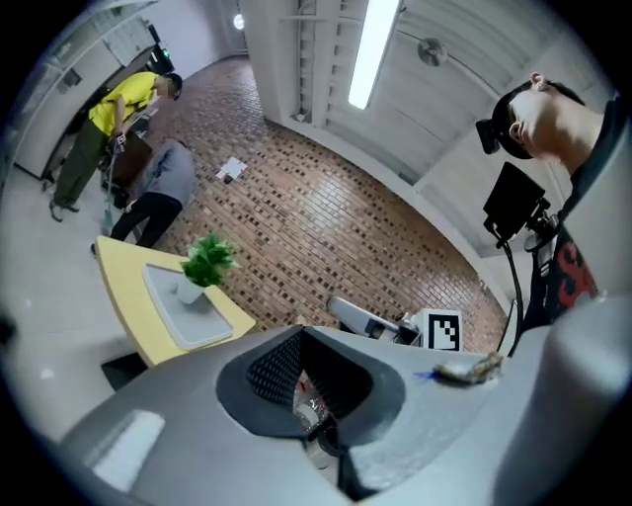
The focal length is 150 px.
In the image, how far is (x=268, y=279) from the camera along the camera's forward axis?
4.381ft

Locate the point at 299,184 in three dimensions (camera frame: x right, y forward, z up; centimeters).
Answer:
(-20.8, 151.4, 72.9)

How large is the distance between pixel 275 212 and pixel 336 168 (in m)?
0.89

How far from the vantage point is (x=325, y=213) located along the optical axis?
1.50m

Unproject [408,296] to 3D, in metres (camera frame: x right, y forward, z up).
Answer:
(0.980, 1.457, -0.496)

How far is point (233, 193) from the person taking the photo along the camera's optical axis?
4.640 feet

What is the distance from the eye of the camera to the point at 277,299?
1.32 m

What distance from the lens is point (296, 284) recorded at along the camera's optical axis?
1.36 m

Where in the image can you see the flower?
(208,261)

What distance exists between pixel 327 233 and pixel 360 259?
42.4 centimetres

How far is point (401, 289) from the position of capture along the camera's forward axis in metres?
1.46

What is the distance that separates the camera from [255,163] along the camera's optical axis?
1.49 m

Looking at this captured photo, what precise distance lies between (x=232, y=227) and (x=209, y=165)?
940mm

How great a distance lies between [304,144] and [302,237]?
120.7 cm

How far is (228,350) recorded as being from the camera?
6.4cm
